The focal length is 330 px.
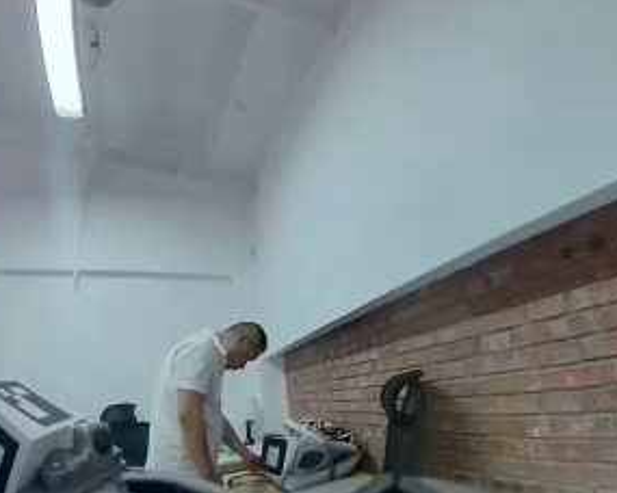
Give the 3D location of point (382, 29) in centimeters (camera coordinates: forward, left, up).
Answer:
(131.7, -25.2, 93.8)

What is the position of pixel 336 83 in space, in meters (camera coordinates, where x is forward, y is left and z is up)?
(1.668, -0.107, 0.831)

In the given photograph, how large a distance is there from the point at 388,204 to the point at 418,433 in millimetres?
785

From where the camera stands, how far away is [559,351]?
21.80 inches

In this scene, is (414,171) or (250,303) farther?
(250,303)

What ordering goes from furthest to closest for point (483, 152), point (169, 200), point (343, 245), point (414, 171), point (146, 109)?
point (169, 200), point (146, 109), point (343, 245), point (414, 171), point (483, 152)

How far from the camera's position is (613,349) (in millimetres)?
439

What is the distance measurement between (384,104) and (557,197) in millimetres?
824

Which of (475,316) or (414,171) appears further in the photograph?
(414,171)

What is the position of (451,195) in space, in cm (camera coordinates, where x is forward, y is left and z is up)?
(80.0, -35.7, 14.3)

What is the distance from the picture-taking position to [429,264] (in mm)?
840

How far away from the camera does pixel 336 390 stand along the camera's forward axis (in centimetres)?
156.8

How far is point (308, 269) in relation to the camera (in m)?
1.676

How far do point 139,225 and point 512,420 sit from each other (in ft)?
9.016

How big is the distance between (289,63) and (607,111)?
6.503ft

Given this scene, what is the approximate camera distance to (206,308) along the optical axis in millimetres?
2502

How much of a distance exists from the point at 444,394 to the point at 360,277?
20.29 inches

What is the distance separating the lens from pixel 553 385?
548 mm

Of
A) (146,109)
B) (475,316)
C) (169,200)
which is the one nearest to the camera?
(475,316)

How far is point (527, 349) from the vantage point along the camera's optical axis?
0.637m

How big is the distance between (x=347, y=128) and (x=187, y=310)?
5.669 feet

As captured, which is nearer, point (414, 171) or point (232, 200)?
point (414, 171)

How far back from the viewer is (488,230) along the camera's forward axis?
0.668 metres
